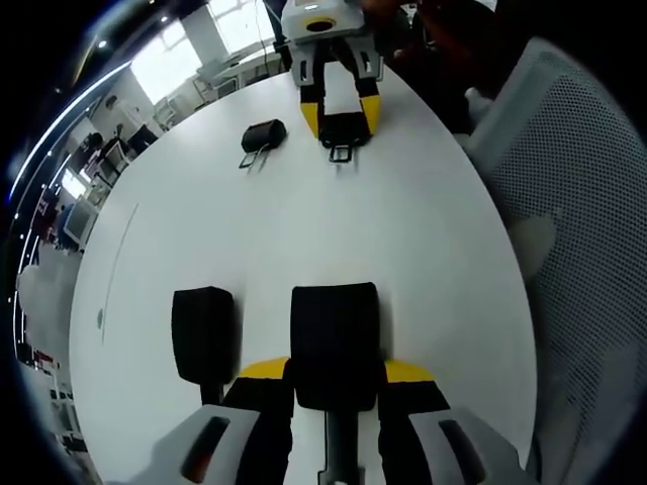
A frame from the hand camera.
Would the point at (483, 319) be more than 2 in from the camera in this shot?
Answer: Yes
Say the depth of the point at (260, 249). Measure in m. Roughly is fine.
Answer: 0.17 m
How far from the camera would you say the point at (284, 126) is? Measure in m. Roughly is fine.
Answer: 0.24 m
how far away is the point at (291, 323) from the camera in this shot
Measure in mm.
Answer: 113 mm
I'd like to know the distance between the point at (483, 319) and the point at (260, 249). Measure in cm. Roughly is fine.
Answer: 18 cm
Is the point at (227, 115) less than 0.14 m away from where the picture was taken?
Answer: No
